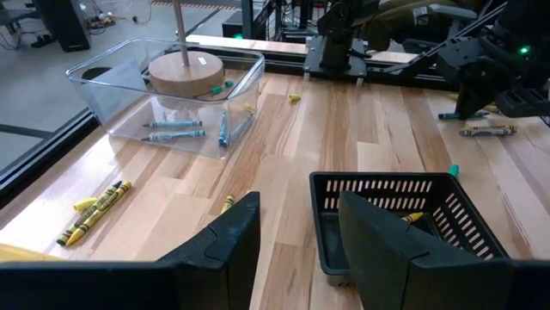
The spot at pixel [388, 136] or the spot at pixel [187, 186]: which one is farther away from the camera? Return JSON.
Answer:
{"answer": "spot at pixel [388, 136]"}
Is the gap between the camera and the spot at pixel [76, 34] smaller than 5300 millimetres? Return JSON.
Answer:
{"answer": true}
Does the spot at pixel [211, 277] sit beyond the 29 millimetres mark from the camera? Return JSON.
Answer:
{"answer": true}
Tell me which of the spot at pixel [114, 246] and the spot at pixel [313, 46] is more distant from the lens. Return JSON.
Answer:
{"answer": "spot at pixel [313, 46]"}
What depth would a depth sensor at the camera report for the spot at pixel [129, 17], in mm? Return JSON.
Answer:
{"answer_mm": 3635}
